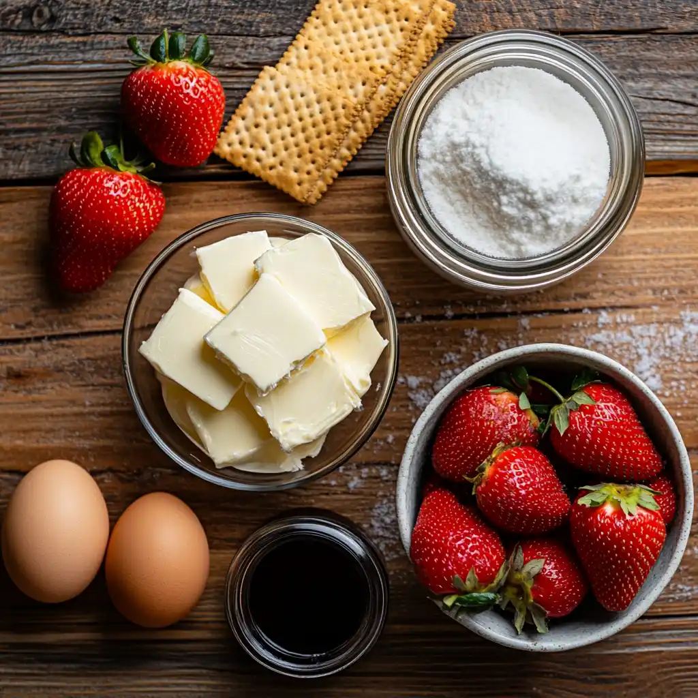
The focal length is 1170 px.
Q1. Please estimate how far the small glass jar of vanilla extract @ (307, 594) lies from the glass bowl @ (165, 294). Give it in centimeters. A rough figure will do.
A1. Approximately 14 centimeters.

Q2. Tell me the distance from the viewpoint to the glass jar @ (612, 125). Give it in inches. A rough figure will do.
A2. The glass jar @ (612, 125) sits about 18 inches away.

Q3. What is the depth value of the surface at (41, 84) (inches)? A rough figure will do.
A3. Maybe 20 inches.

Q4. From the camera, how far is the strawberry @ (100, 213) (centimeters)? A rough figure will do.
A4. Maybe 47 centimeters.

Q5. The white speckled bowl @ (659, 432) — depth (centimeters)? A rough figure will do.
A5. Maybe 45 centimeters.

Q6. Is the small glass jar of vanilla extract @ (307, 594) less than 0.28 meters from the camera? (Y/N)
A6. N

